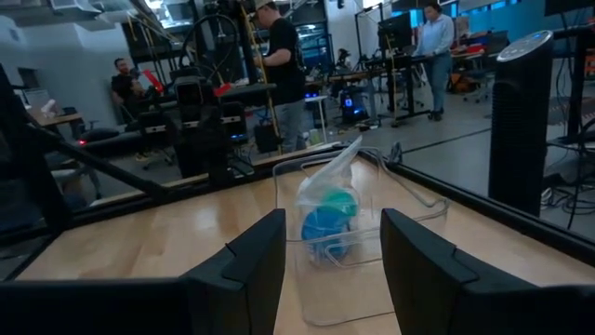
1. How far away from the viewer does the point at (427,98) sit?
Approximately 487.1 cm.
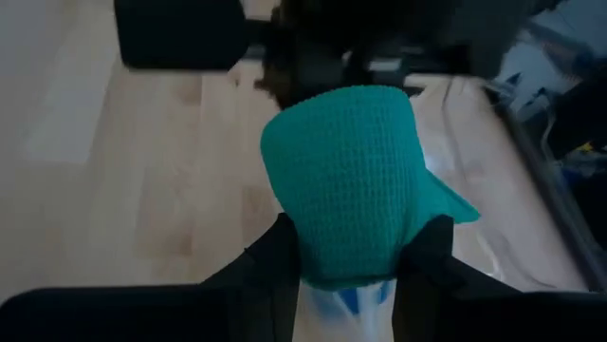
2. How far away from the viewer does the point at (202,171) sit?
Approximately 29.0 cm.
